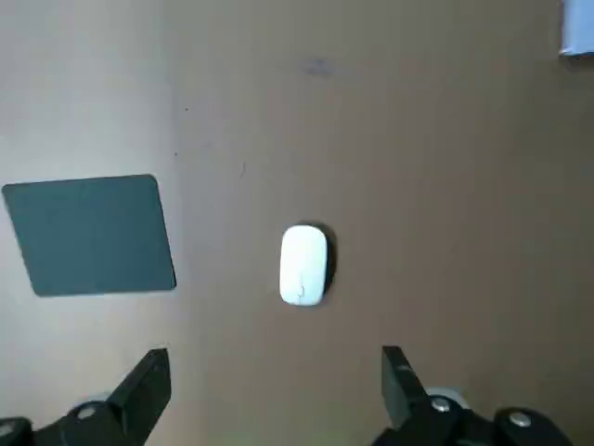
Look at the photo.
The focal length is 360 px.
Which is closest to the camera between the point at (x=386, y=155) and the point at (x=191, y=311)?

point at (x=386, y=155)

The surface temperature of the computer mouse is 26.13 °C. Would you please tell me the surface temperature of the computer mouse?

The surface temperature of the computer mouse is 26.13 °C.

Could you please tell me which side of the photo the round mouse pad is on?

The pad is on the left side, but it is actually four-sided with rounded corners rather than round.

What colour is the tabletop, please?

The tabletop is a brownish colour.

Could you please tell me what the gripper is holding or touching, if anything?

Nothing at the moment.

